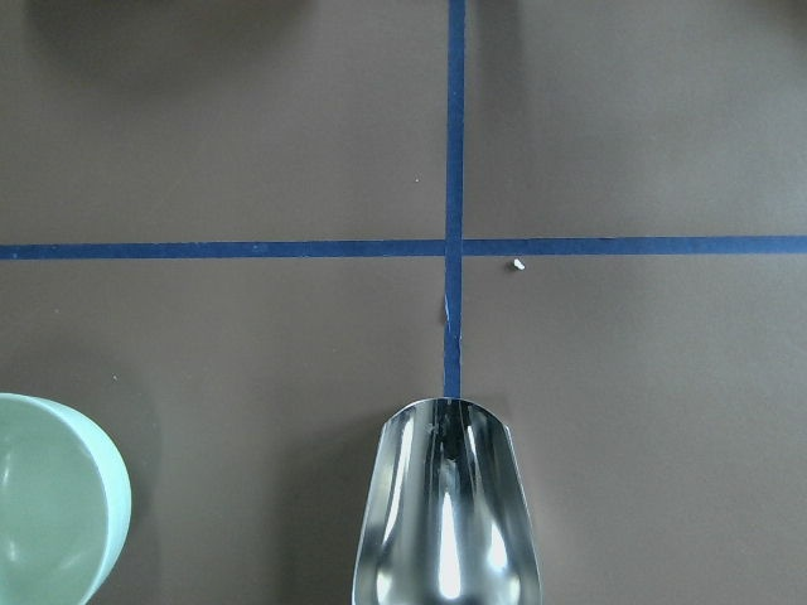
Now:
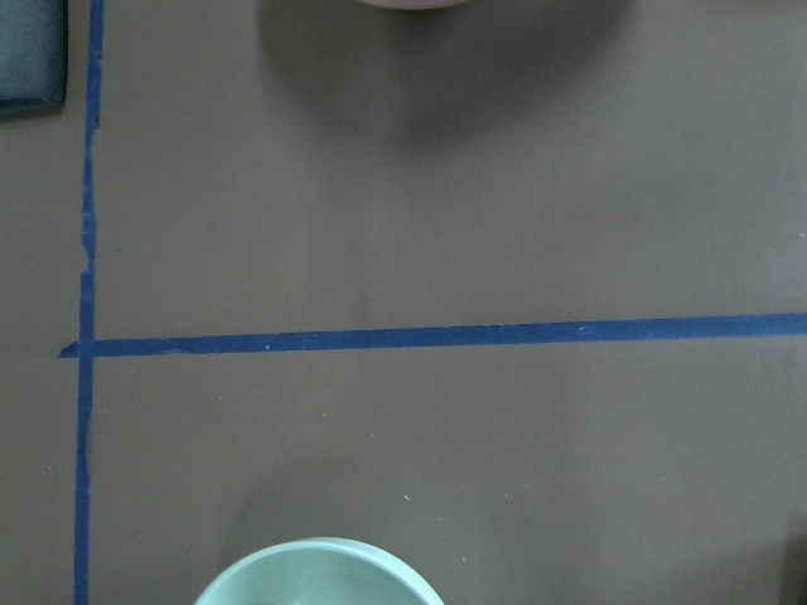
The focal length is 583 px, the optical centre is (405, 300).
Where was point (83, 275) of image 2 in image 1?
out of view
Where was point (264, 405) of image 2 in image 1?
[9, 302]
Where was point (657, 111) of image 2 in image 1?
[324, 79]
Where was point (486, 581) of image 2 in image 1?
[170, 441]
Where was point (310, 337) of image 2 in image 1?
[49, 248]
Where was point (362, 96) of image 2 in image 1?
[104, 52]
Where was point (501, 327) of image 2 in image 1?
[196, 244]
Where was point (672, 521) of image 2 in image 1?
[307, 395]
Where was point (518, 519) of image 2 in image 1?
[197, 394]
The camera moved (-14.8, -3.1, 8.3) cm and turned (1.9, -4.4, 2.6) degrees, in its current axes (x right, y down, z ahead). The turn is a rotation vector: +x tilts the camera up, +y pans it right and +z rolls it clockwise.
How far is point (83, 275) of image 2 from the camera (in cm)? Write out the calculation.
Same point in image 1: out of view, so can't triangulate
Depth ≈ 33.7 cm
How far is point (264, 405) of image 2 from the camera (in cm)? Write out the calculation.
Same point in image 1: (9, 302)
Lens distortion: small
Corrected for the turn = (9, 302) rotated by (-1.9, 4.4, -2.6) degrees = (72, 337)
Parallax in x = 72 - 264 = -192 px
Pixels from centre = 72 - 405 = -333 px
Depth = (focal length × move right - pixels from centre × move ahead) / parallax = (583 × (-14.8) - (-333) × 8.3) / (-192) = (-8628.4 - (-2763.9)) / (-192) = -5864.5 / (-192) = 30.5 cm
